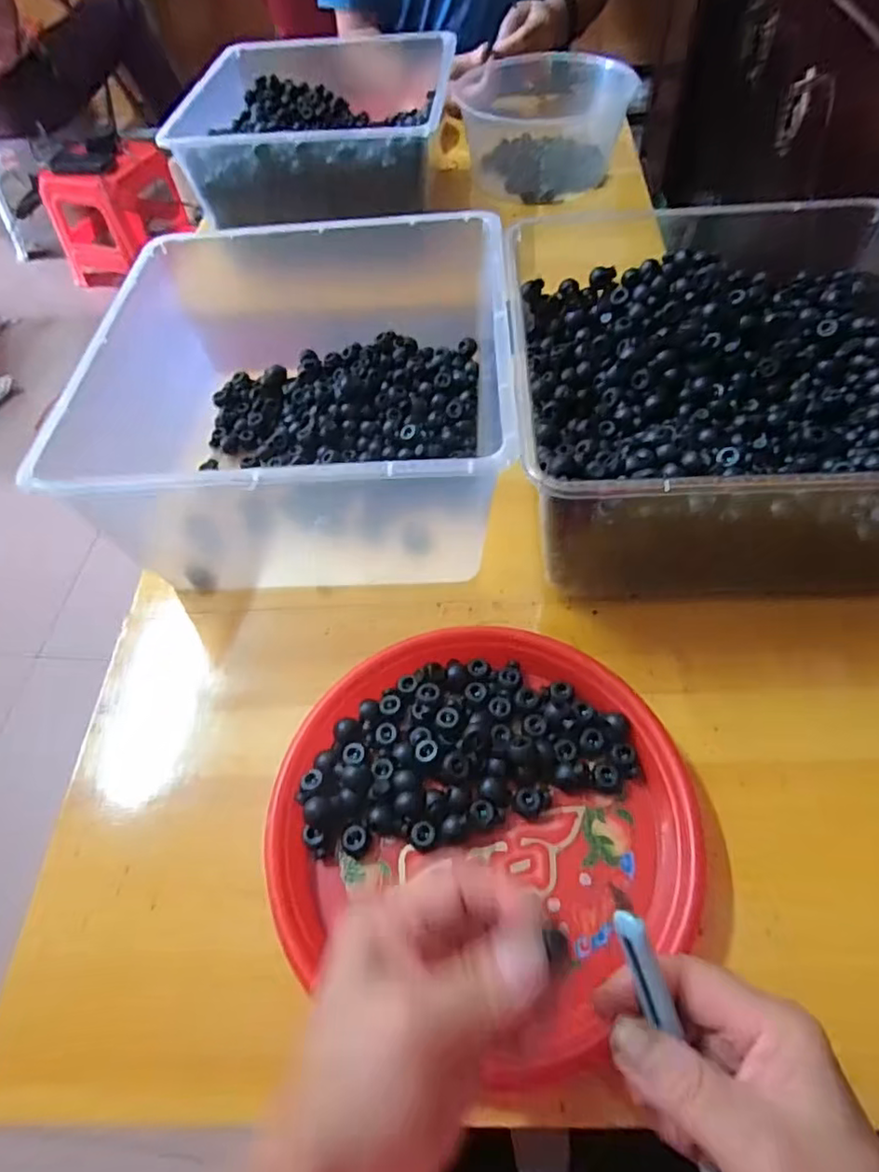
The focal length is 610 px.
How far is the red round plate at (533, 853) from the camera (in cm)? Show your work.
Endpoints: (492, 627), (492, 1088)
Physical size ≈ 27.3 cm
Size in pixels = 1088 − 627 = 461 px
Distance from the camera = focal length × physical size / size in pixels = 610 × 27.3 / 461 = 36.1 cm
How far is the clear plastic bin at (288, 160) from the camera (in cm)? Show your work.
Endpoints: (156, 141), (440, 118)
Physical size ≈ 35.4 cm
Size in pixels = √((440 − 156)² + (141 − 118)²) = 285 px
Distance from the camera = focal length × physical size / size in pixels = 610 × 35.4 / 285 = 75.8 cm
